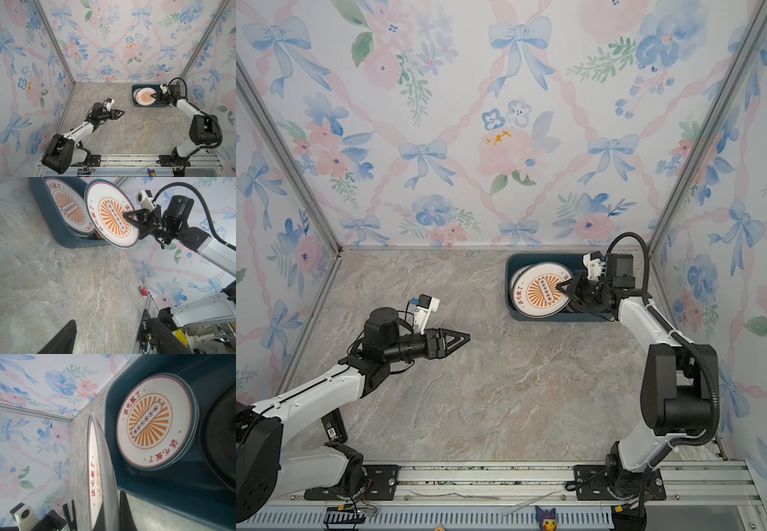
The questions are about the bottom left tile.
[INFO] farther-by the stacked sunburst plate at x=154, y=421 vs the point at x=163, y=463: 32 millimetres
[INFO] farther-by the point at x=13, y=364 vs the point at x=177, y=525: 141 millimetres
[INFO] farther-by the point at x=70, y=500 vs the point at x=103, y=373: 280 millimetres
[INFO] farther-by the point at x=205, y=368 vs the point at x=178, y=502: 30 millimetres
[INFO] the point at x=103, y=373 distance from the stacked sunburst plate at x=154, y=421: 315 millimetres
